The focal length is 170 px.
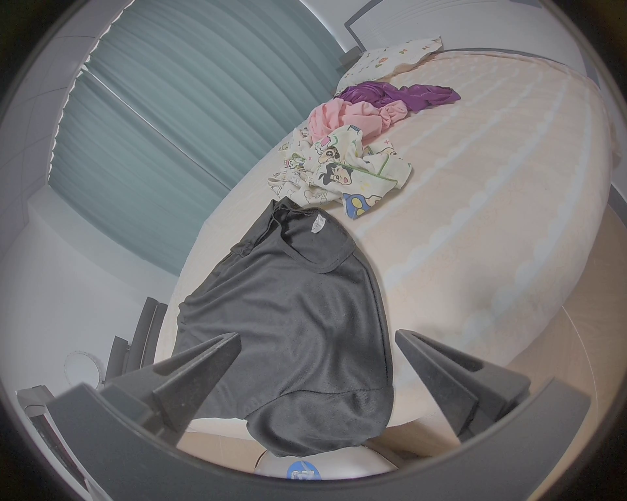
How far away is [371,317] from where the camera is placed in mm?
135

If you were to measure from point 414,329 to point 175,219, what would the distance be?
7.268ft

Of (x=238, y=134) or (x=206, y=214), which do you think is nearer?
(x=238, y=134)

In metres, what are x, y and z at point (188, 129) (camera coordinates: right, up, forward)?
(-1.091, 1.070, 1.068)

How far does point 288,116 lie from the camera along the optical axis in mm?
1251

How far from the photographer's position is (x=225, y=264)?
406 millimetres

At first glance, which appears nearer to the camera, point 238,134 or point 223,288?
point 223,288

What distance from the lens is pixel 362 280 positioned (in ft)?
0.516

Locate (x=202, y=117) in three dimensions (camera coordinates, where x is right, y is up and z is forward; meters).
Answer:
(-0.947, 1.147, 1.049)

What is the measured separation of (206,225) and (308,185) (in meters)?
1.224

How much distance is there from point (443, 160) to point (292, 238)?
0.249 m

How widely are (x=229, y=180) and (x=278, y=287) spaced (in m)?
1.650

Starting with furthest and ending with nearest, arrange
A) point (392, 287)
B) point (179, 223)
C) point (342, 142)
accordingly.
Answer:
point (179, 223), point (342, 142), point (392, 287)

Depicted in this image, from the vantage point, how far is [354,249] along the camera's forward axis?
0.573 feet

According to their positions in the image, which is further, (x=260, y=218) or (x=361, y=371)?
(x=260, y=218)

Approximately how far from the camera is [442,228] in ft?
0.445

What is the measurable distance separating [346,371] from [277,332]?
0.100 metres

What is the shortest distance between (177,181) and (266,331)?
188.0cm

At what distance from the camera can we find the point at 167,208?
145.9 cm

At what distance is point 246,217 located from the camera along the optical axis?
52.2 centimetres

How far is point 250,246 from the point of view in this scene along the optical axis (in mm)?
351

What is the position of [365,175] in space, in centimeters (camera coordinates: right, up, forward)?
(6.5, 9.2, 19.2)

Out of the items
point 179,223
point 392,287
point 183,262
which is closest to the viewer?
point 392,287
